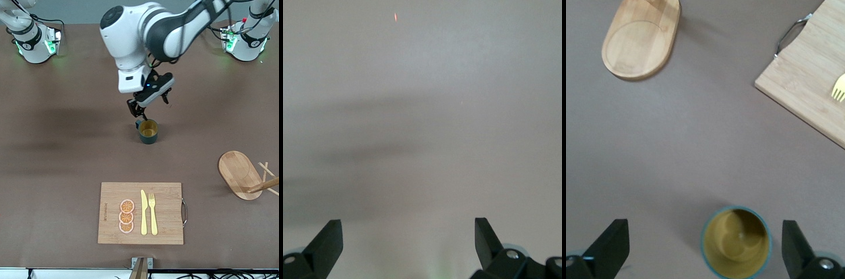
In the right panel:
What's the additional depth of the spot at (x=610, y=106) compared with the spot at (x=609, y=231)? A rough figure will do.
approx. 14 inches
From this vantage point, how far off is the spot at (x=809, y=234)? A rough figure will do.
approx. 15 inches
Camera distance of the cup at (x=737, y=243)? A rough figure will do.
approx. 15 inches
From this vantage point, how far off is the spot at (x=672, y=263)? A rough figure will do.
approx. 16 inches
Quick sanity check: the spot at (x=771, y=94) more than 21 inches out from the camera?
nope
